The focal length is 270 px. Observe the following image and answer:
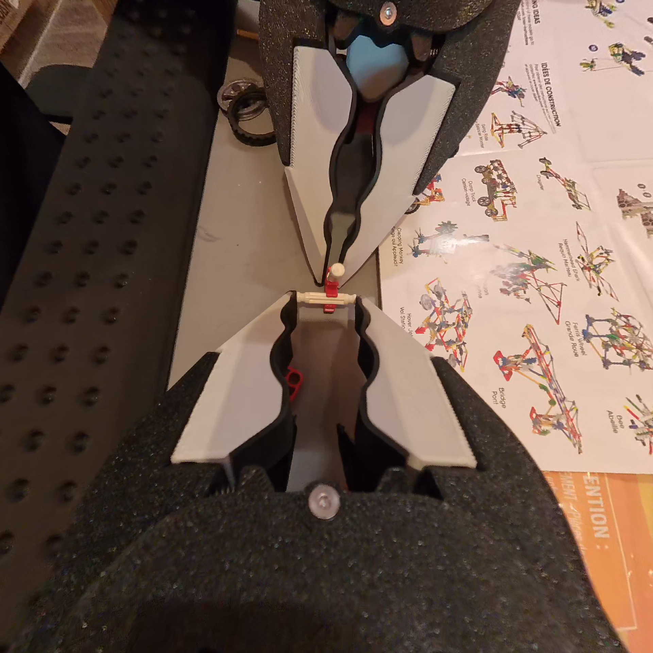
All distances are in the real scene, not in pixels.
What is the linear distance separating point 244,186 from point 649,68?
31.7 cm

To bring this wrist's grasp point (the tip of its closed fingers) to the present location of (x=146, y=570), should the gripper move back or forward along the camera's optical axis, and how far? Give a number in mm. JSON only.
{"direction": "back", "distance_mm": 110}

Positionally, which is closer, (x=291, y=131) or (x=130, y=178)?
(x=291, y=131)

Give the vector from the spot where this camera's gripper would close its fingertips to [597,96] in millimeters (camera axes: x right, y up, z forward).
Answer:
(199, 155, 50)

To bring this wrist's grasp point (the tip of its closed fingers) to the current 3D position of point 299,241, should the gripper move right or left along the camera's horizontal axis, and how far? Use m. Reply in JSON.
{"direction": "left", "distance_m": 0.019}

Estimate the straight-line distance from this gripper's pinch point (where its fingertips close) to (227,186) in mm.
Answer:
122

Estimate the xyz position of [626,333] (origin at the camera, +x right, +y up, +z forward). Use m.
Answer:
(0.155, -0.004, 0.141)

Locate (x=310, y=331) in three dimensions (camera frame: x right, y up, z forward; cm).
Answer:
(-1.0, -0.3, 16.6)

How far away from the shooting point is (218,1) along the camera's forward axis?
234 millimetres

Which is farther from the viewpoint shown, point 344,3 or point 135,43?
point 135,43

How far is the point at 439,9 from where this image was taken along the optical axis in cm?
9.4

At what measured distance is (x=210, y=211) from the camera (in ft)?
0.636

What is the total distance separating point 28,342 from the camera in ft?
0.493

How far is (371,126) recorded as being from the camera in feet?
0.510

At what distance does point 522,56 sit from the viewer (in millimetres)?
213

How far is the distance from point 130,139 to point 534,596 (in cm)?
27.9

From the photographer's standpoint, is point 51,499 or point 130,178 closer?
point 51,499

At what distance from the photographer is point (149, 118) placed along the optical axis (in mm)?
194

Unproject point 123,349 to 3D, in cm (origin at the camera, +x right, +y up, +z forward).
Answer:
(-11.0, -1.2, 14.8)

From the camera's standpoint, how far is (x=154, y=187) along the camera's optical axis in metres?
0.178

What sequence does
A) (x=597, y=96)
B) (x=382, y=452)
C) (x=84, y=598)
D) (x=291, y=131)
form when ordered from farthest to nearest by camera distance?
1. (x=597, y=96)
2. (x=291, y=131)
3. (x=382, y=452)
4. (x=84, y=598)

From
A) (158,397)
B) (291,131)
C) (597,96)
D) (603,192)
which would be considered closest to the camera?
(291,131)

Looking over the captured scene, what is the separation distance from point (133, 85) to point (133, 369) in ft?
0.700

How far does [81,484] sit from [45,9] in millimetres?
2595

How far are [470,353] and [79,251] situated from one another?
0.766 ft

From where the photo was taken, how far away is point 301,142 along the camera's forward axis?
0.121m

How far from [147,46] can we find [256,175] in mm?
140
